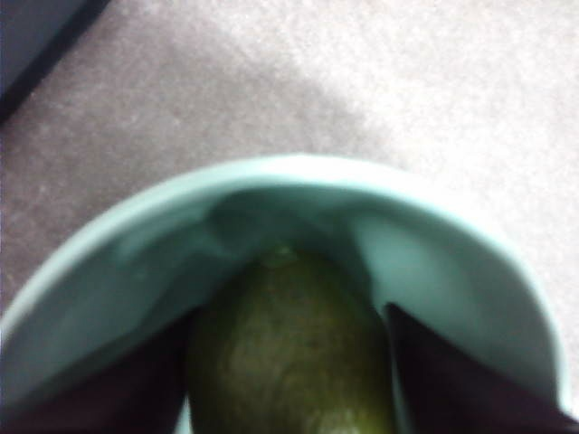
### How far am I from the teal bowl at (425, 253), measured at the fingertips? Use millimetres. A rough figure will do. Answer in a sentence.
I'd put it at 41 millimeters.

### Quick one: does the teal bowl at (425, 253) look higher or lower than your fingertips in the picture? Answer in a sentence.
The teal bowl at (425, 253) is higher in the picture.

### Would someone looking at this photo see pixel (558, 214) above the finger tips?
Yes.

